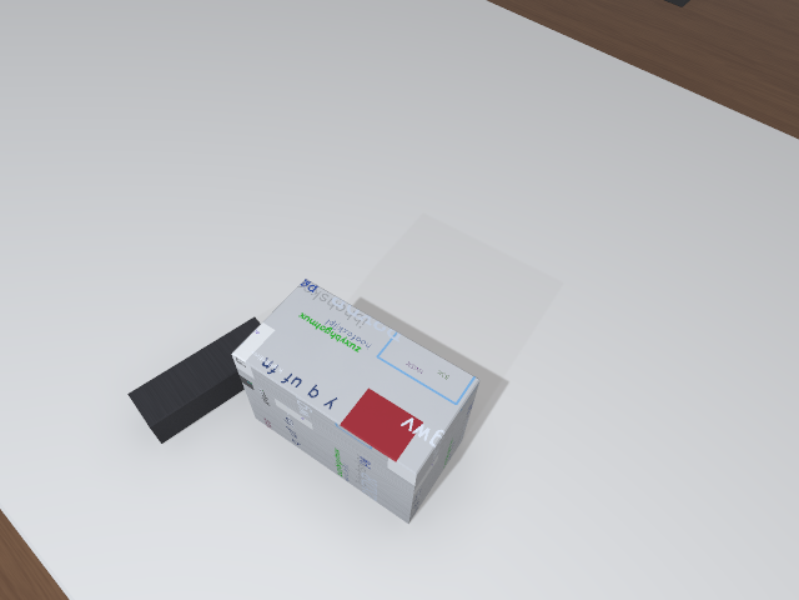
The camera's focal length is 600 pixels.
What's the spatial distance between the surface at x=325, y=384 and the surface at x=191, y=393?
9.7 centimeters.
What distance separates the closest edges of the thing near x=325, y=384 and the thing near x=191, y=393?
1.1 centimeters.
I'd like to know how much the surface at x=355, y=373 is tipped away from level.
0 deg.
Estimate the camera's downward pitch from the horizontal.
54 deg.
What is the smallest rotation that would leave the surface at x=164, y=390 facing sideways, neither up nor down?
90 deg.
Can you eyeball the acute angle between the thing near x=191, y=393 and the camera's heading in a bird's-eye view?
47 deg.
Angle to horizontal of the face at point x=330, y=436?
90 deg.
